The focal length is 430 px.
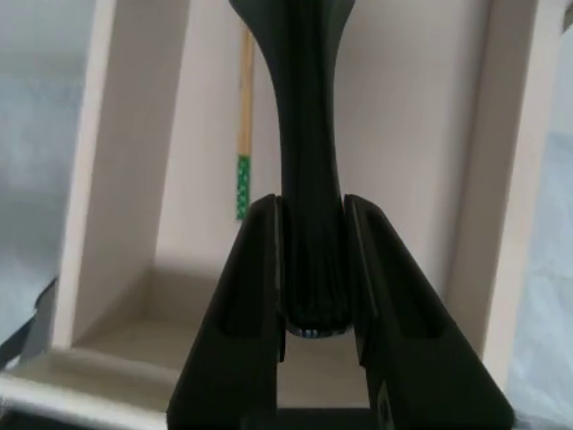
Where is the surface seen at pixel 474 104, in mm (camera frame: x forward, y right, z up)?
(431, 193, 113)

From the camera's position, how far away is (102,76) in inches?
13.96

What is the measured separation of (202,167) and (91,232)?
0.523ft

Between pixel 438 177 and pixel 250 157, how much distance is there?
0.208m

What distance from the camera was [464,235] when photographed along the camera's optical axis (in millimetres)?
409

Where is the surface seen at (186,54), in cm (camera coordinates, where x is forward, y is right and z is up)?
(48.3, -11.4, 18.4)

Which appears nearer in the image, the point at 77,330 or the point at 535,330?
the point at 77,330

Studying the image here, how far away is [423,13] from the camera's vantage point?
0.438 metres

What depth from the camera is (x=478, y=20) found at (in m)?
0.424

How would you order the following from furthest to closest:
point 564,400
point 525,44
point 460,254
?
point 564,400 > point 460,254 > point 525,44

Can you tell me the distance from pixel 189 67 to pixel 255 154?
0.415 ft

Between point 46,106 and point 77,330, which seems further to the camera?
point 46,106

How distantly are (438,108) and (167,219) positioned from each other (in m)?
0.327

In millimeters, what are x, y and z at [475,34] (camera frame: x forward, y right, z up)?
(428, 193, 183)

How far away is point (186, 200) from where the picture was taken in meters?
0.494

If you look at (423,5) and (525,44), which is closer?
(525,44)

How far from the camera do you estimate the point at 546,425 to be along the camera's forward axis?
75.9 centimetres

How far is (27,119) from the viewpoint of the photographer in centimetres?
97.9

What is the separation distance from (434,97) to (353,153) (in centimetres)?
10.2

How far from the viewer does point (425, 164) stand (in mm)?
454

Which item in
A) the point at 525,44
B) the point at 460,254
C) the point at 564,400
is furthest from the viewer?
the point at 564,400

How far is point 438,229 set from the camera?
0.452 m

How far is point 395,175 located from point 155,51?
0.922ft
